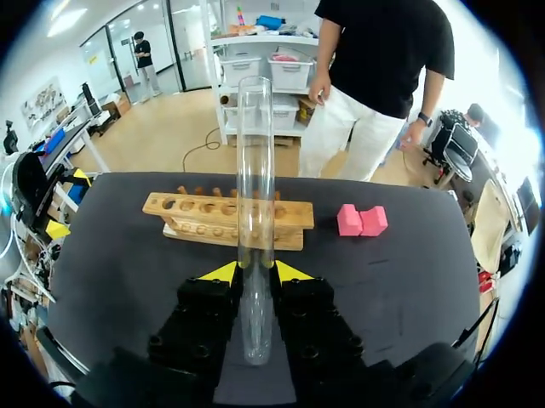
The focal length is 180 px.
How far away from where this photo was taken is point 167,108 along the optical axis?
2369 mm

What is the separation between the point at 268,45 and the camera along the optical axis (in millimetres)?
1196

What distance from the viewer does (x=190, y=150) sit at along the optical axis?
1.670 meters

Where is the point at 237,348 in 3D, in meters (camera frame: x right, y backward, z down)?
(-0.034, -0.184, 0.212)

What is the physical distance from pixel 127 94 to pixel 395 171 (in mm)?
4778

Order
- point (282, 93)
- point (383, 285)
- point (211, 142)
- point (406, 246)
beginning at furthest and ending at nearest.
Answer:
1. point (211, 142)
2. point (282, 93)
3. point (406, 246)
4. point (383, 285)

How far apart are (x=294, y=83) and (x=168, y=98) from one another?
2.758m

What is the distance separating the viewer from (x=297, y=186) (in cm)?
35.4

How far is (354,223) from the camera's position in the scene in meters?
0.261

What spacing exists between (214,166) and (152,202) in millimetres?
1335

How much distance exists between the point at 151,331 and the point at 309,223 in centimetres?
29.7

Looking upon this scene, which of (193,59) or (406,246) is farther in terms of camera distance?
(193,59)

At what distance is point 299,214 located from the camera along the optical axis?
0.710 ft

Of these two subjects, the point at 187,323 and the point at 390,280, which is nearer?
the point at 187,323

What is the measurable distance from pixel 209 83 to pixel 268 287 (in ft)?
11.634

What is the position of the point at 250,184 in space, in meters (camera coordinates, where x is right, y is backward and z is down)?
(-0.007, -0.109, -0.008)

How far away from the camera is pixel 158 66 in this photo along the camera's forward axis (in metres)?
2.881

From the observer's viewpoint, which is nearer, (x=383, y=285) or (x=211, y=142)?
(x=383, y=285)

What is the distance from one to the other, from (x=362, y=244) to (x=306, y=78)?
121.1 centimetres

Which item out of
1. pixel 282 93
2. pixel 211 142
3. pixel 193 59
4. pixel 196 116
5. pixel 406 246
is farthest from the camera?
pixel 193 59

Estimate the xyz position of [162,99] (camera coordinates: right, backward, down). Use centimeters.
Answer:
(-188.4, -265.9, -186.7)

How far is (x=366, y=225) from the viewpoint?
0.273 metres

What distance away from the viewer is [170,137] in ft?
6.040
